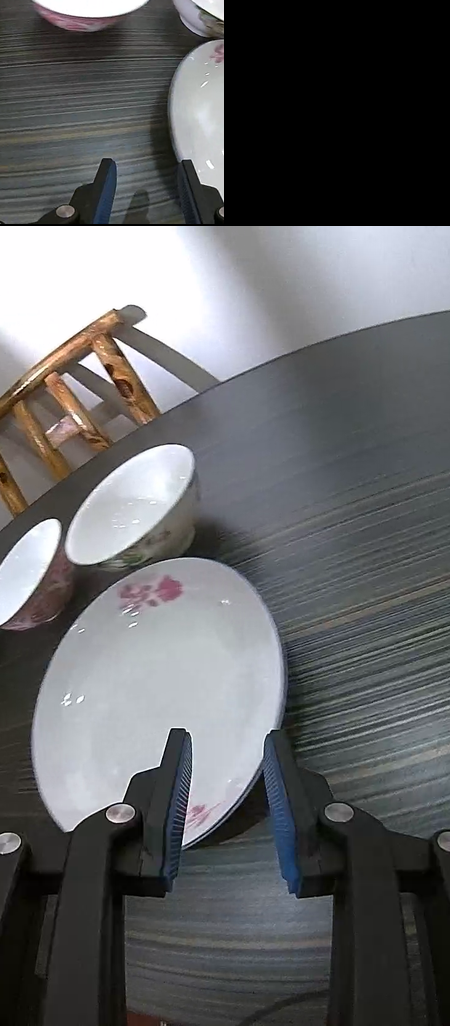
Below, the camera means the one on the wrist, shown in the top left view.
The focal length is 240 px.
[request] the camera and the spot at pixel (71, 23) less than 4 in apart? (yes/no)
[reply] No
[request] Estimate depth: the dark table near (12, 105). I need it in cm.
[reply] 17.3 cm
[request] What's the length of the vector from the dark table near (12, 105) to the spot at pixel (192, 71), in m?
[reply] 0.141 m
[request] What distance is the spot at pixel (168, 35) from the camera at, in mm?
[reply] 227 mm
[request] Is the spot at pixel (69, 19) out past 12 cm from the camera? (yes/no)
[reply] Yes
